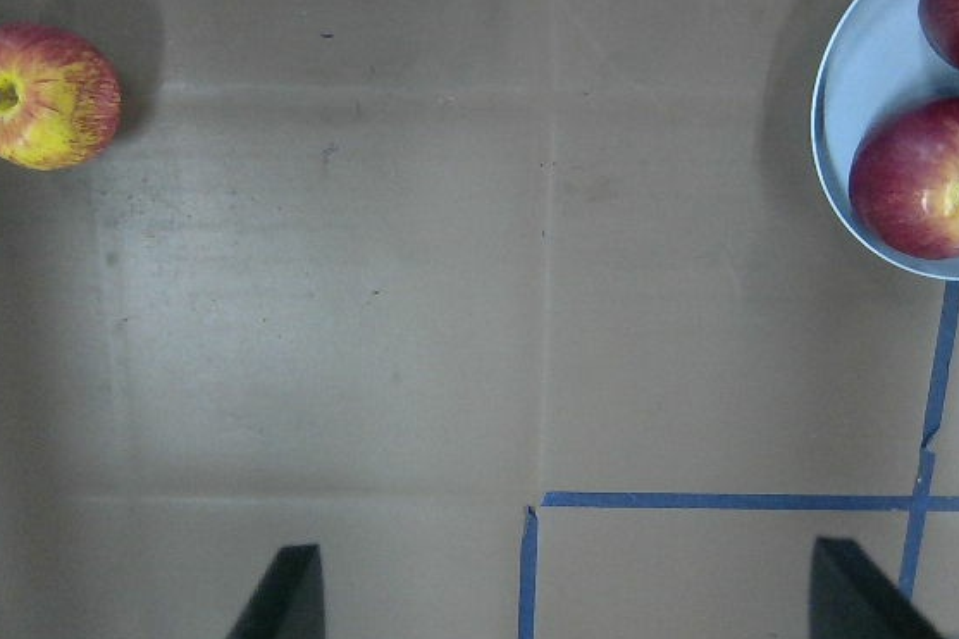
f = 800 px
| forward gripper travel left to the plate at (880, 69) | 0.276 m |
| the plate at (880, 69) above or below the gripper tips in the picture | above |
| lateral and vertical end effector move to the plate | right by 0.184 m and up by 0.138 m |
